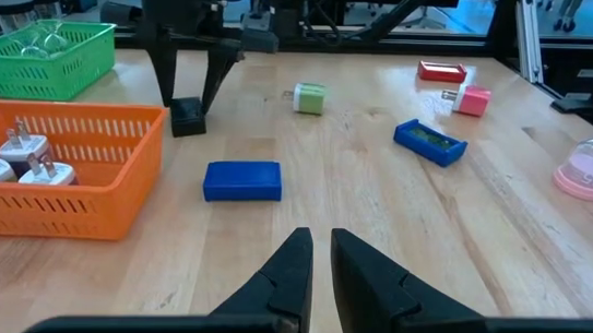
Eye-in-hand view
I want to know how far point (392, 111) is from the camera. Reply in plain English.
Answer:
The camera's distance to point (392, 111) comes out to 42.7 centimeters.
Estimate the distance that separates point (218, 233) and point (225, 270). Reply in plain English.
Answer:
Straight-line distance, point (218, 233) to point (225, 270): 3.5 centimeters.
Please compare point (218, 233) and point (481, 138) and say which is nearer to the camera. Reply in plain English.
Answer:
Of the two, point (218, 233) and point (481, 138), the one nearest the camera is point (218, 233).
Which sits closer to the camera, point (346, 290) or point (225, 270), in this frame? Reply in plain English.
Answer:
When point (346, 290) and point (225, 270) are compared by distance to the camera, the closer is point (346, 290).
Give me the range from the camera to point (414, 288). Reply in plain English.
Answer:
Point (414, 288) lies at roughly 6.8 centimeters from the camera.
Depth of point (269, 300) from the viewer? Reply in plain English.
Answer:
Point (269, 300) is at a depth of 6.2 centimeters.
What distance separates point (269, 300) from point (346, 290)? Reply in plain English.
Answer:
Taking depth into account, point (269, 300) and point (346, 290) are 3.0 centimeters apart.
